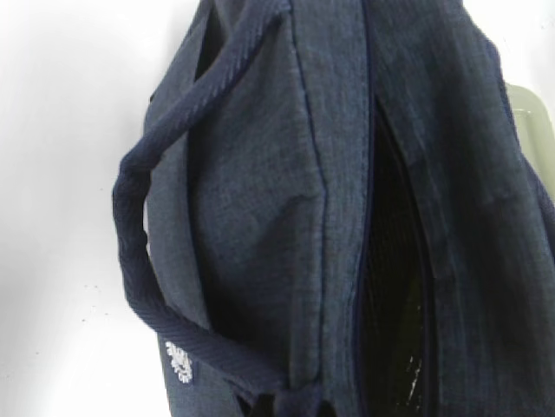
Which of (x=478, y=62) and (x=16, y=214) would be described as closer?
(x=478, y=62)

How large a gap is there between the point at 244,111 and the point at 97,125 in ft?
0.69

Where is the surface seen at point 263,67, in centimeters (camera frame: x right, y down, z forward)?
(-0.4, -3.7, 12.5)

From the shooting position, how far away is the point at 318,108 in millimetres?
117

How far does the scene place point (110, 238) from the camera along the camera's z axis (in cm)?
29.2

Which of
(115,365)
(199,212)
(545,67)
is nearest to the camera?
(199,212)

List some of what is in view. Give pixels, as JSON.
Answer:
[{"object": "lunch box", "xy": [529, 113]}]

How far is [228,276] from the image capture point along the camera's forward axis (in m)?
0.14

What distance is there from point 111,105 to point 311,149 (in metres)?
0.24

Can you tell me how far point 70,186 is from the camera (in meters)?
0.29

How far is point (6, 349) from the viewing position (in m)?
0.26

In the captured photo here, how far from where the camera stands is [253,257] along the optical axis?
0.13 metres

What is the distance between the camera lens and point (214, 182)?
0.483ft

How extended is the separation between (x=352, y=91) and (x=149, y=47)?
252mm

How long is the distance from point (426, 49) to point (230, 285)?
10.6 centimetres

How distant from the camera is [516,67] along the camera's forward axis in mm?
387

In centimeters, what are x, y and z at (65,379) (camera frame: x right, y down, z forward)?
(-13.1, 11.4, 26.7)

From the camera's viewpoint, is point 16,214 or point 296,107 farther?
point 16,214
